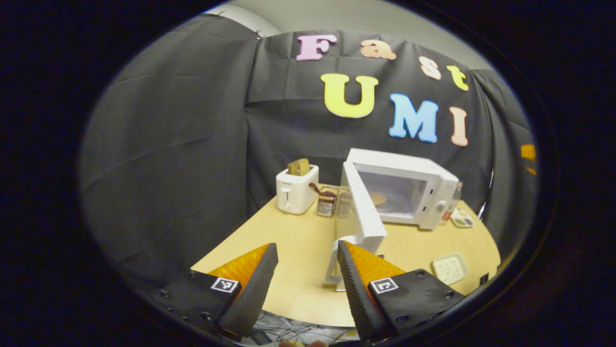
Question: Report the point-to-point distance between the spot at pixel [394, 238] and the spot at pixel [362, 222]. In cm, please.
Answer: About 38.6 centimeters.

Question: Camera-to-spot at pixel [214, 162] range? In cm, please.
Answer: Roughly 70.2 centimeters from the viewpoint.

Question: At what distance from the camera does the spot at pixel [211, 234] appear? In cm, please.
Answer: Approximately 68.0 centimeters.

